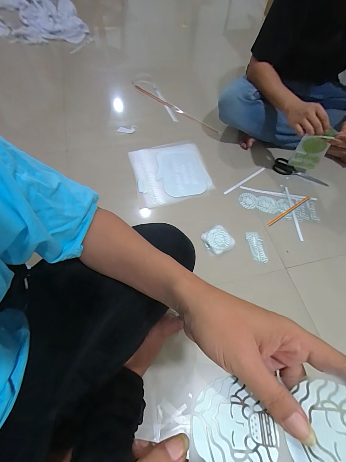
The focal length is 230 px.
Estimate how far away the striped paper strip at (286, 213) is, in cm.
77.3
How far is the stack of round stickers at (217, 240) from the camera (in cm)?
69.5
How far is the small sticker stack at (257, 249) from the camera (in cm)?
69.9
